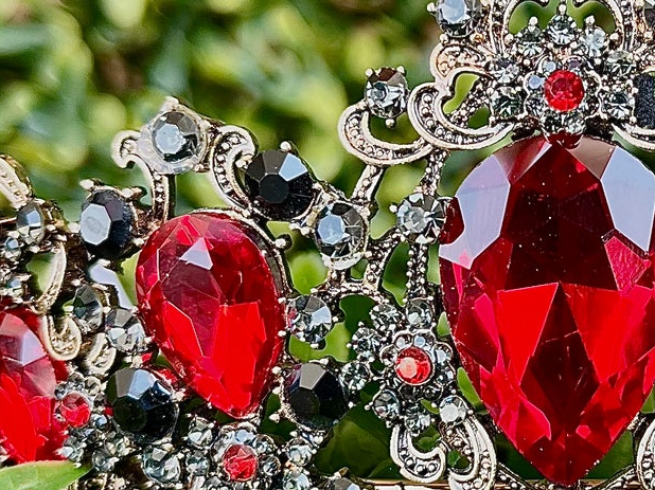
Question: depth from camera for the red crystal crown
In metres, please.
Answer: 0.18

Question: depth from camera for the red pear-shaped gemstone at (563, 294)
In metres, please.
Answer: 0.18

